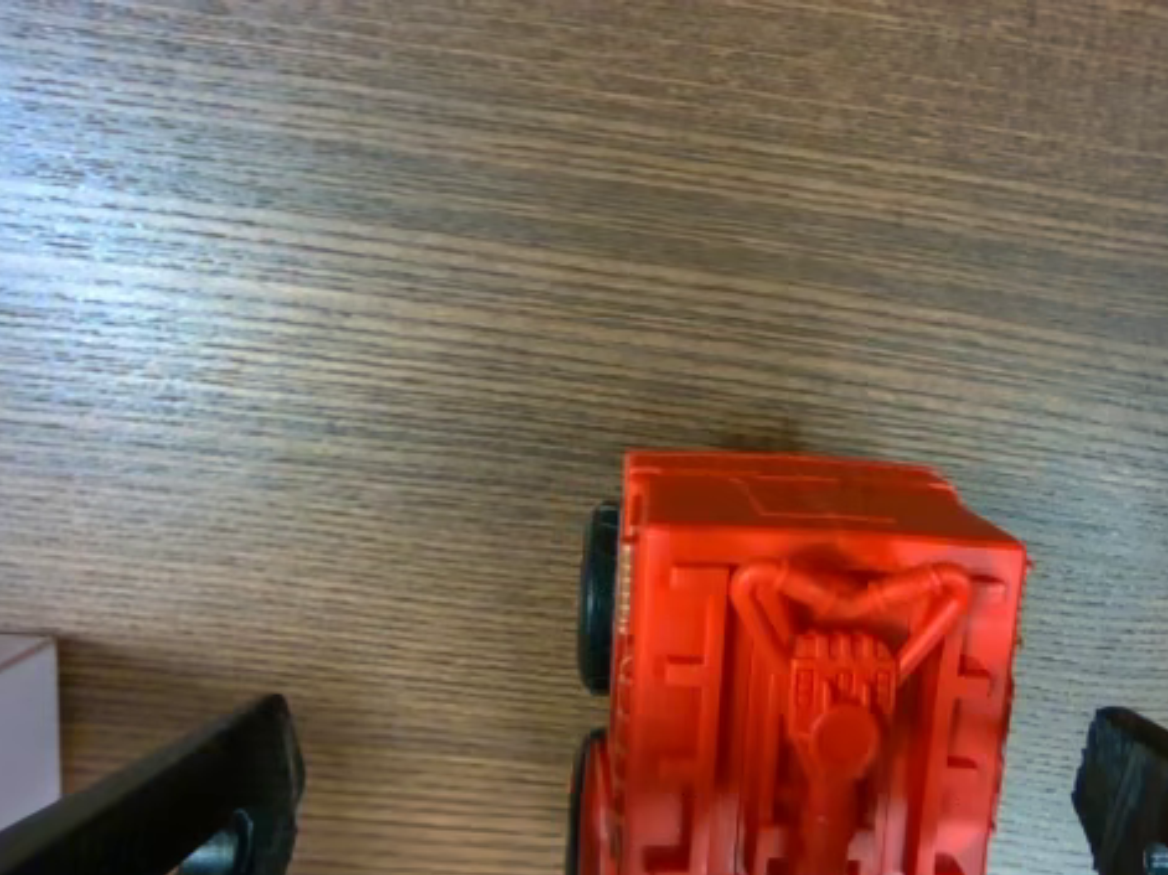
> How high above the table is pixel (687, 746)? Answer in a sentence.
It's 6.7 centimeters up.
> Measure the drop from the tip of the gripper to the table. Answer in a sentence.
The drop is 6.3 centimeters.
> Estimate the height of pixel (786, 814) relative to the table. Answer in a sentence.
Its height is 6.9 centimeters.
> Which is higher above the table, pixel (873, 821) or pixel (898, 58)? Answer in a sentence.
Pixel (873, 821) is higher.
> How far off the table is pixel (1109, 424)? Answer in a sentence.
Its height is 0.0 centimeters.
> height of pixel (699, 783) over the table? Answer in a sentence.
Its height is 6.8 centimeters.
